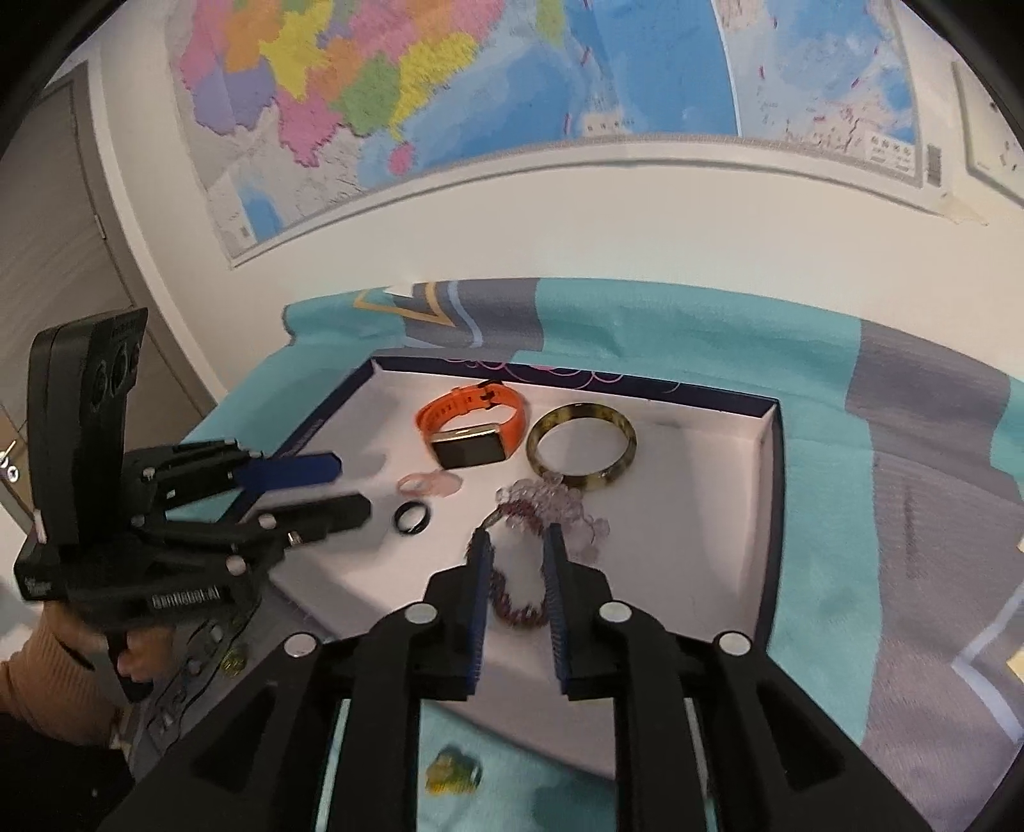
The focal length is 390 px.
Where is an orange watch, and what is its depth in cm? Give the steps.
Pixel: (488, 443)
Edges: (424, 437), (526, 413)
Apparent size = √((526 - 424)² + (437 - 413)²) = 105 px
Real size ≈ 6.1 cm
Depth = focal length · real size / apparent size = 390 · 6.1 / 105 = 22.7 cm
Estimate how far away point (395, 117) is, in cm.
24.4
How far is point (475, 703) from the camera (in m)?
0.136
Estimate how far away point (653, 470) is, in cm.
19.8
